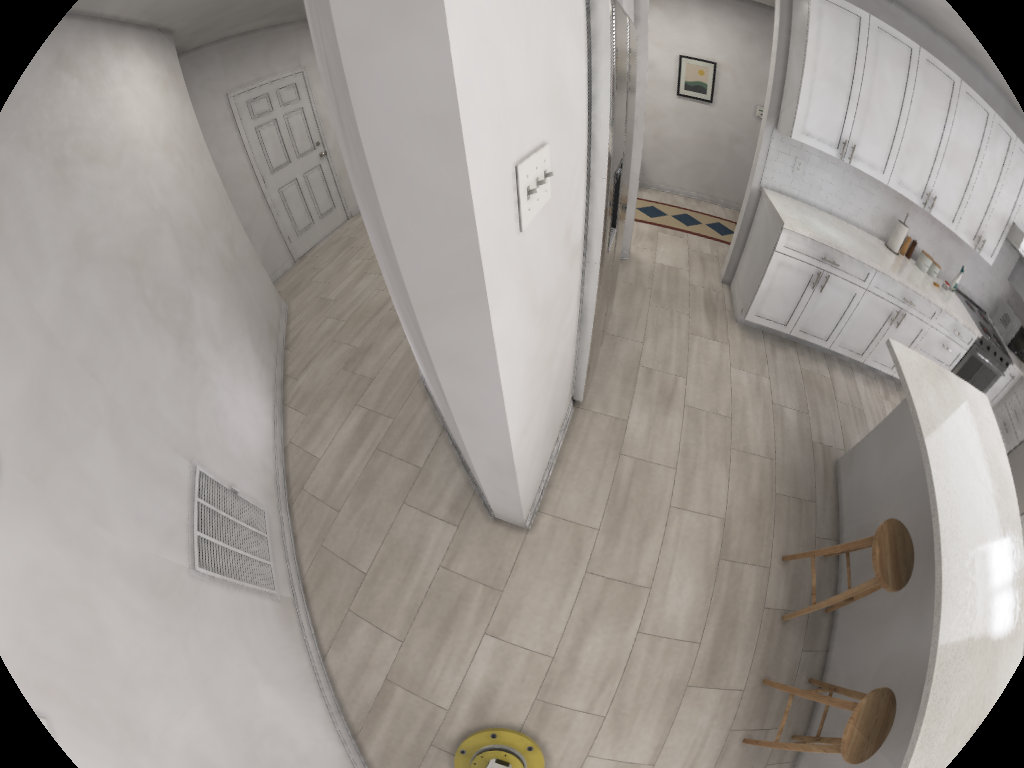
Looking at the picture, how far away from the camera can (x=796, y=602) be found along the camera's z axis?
1.05 metres

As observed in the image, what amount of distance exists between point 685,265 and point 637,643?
9.079 ft

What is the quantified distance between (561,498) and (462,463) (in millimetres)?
513

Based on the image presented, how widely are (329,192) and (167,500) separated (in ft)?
12.86

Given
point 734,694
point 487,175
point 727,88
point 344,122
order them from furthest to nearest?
point 727,88, point 734,694, point 344,122, point 487,175

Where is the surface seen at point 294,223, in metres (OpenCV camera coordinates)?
(-2.423, -1.788, 3.084)

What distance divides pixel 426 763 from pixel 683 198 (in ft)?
17.67

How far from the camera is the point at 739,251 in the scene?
2.19 metres

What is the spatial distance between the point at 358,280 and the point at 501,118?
288.6 cm

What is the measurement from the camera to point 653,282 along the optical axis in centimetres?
249.3

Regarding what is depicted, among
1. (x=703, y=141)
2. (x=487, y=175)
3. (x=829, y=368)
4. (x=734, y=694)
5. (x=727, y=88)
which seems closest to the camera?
(x=487, y=175)

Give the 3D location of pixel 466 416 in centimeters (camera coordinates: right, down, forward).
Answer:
(-10.5, 7.5, 80.1)

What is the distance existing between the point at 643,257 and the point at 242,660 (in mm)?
3548

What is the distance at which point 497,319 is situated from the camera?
0.54 meters

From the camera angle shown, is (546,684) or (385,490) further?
(385,490)

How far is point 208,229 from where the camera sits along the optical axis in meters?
1.47

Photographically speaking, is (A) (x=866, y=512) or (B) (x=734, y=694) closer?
(B) (x=734, y=694)

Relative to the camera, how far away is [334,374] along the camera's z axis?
2.15 m

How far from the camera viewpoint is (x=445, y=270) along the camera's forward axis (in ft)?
1.54

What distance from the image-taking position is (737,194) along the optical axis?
3256mm

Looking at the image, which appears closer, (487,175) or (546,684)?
(487,175)

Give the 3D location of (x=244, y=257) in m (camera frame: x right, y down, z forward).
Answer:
(-2.038, -0.964, 1.993)

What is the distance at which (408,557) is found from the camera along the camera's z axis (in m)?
1.42
